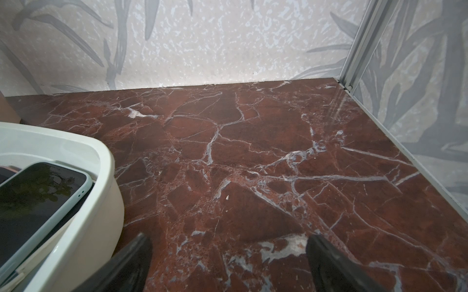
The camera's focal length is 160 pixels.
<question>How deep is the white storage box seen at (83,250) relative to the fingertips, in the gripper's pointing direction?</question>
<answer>0.8 cm</answer>
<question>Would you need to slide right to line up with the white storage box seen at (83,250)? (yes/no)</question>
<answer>No</answer>
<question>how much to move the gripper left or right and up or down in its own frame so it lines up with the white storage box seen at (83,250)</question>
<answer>Left 10.1 cm, down 2.2 cm</answer>
